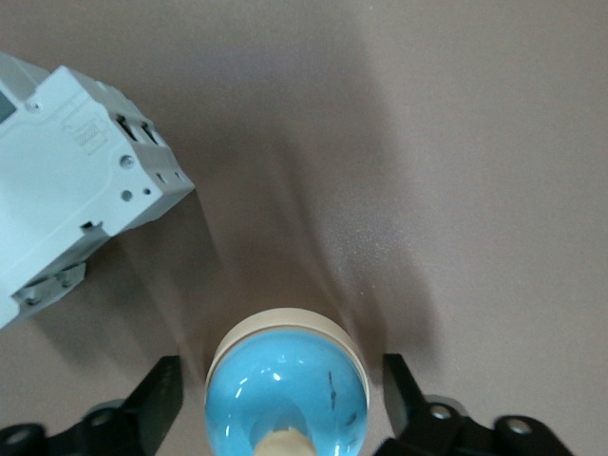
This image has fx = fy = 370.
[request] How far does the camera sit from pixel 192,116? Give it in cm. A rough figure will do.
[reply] 13 centimeters
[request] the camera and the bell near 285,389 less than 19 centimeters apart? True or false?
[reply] true
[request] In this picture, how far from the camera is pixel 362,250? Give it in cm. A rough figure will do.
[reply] 14 centimeters
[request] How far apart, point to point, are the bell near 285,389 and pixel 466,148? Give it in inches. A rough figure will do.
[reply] 4 inches
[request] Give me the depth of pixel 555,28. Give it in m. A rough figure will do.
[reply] 0.13 meters
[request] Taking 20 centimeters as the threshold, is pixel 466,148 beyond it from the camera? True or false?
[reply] false
